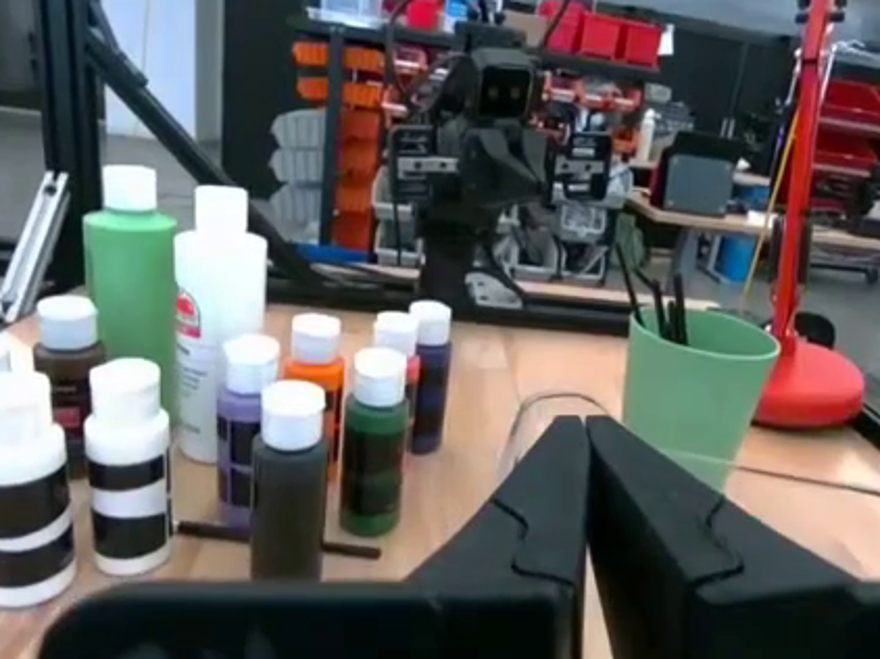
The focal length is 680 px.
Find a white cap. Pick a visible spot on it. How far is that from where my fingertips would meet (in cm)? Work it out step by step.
Where the fingertips would meet: pixel (581, 443), depth ≈ 10.9 cm
White cap: pixel (290, 397), depth ≈ 29.8 cm
Ahead = object depth − fingertip depth = 29.8 − 10.9 = 18.9 cm
Right of the fingertips ≈ -10.9 cm
Down from the fingertips ≈ 1.2 cm
Straight-line distance = √(ahead² + right² + down²) = √(18.9² + (-10.9)² + 1.2²) = 21.9 cm
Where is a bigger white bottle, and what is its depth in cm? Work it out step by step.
Position in the image: (222, 251)
Opposite edges: (176, 324), (261, 324)
Apparent size = 261 − 176 = 85 px
Physical size ≈ 4.6 cm
Depth = focal length × physical size ÷ apparent size = 680 × 4.6 ÷ 85 = 36.8 cm
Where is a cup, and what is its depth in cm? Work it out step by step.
Position in the image: (693, 384)
Opposite edges: (629, 364), (753, 414)
Apparent size = √((753 − 629)² + (414 − 364)²) = 134 px
Physical size ≈ 7.4 cm
Depth = focal length × physical size ÷ apparent size = 680 × 7.4 ÷ 134 = 37.6 cm
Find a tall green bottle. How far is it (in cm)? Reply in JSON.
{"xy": [128, 230], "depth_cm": 38.6}
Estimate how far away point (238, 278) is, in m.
0.38
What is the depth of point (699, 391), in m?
0.36
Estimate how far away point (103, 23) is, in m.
0.59
